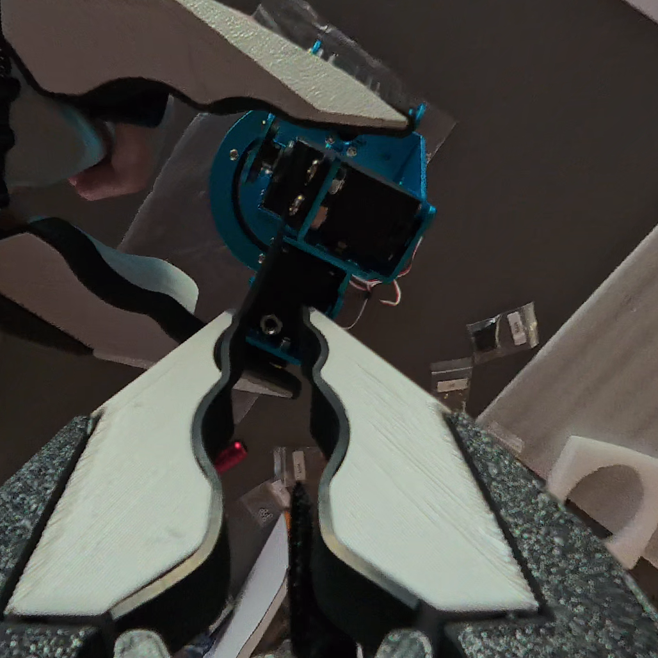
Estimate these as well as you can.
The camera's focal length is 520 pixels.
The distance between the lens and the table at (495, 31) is 43.1 cm.
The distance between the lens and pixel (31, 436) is 44.0 cm.
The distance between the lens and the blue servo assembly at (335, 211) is 14.3 cm.
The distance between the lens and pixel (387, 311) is 46.3 cm.
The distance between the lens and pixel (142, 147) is 17.7 cm.
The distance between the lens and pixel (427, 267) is 46.1 cm.
